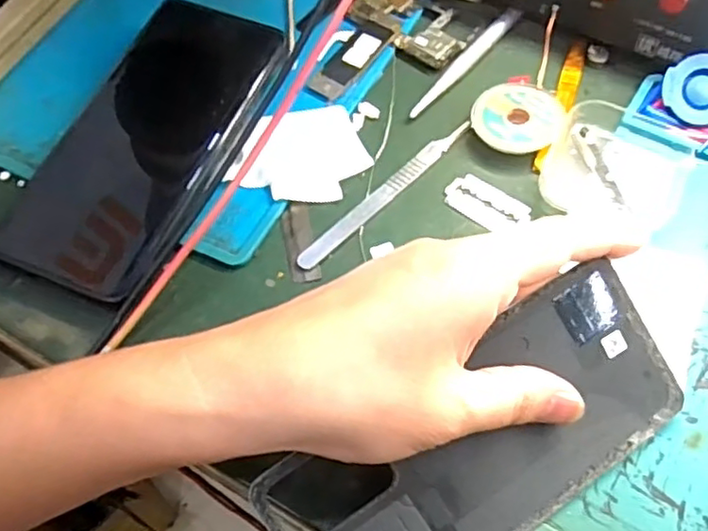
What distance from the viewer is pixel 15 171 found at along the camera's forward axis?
1.107ft

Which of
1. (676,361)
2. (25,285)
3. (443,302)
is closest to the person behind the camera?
(443,302)

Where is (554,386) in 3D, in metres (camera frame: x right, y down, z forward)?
(0.074, 0.045, 0.219)

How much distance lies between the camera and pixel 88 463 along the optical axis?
0.178 metres

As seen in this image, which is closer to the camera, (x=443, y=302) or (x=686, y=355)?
(x=443, y=302)

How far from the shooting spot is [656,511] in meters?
0.219

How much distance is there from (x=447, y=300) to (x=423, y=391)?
29mm

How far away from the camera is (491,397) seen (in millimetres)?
203

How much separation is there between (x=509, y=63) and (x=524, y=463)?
22.5cm

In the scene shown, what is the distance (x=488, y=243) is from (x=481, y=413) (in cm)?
5.7

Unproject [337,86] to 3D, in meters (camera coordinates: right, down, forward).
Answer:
(-0.006, -0.092, 0.348)

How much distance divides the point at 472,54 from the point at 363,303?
0.708 ft

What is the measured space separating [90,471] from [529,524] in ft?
0.493

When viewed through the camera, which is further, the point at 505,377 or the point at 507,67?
the point at 507,67

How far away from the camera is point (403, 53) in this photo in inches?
14.14

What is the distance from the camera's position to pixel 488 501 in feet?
0.729

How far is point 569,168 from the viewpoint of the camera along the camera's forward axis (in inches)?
12.06

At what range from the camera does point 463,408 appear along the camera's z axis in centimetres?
19.5

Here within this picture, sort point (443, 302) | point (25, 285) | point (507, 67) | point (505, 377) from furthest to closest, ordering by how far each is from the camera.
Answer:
point (507, 67) → point (25, 285) → point (505, 377) → point (443, 302)

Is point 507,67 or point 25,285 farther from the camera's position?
point 507,67

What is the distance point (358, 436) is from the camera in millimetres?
184

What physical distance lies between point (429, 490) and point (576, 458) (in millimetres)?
59

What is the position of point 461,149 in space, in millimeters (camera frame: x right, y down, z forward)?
(56, -57, 325)
